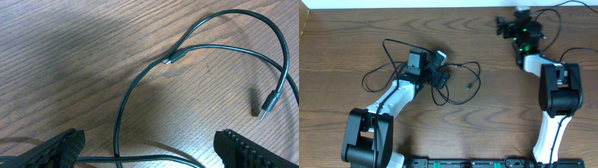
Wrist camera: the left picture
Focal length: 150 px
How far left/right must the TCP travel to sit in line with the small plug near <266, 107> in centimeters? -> right: 13 centimeters
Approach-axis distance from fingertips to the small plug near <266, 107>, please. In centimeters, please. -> 7 centimeters
